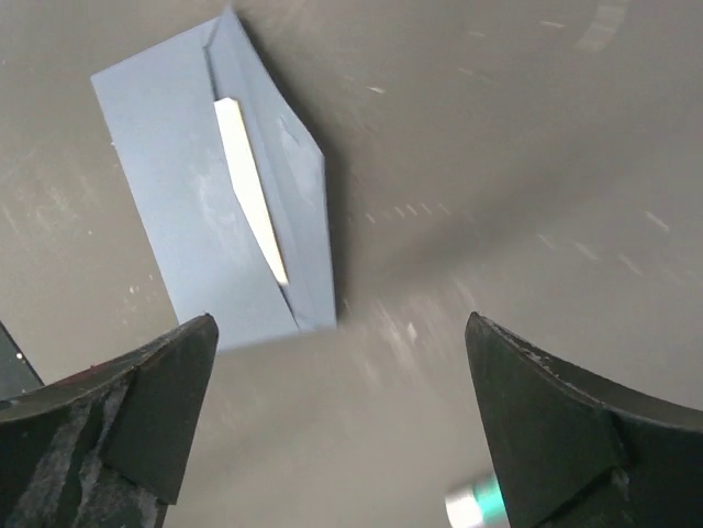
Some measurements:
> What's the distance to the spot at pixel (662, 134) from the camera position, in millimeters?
246
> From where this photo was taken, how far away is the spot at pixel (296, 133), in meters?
0.259
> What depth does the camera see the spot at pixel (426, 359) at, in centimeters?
30.2
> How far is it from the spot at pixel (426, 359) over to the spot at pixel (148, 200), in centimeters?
23.4
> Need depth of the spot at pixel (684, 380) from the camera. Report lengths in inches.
10.7
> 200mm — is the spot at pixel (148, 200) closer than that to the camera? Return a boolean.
false
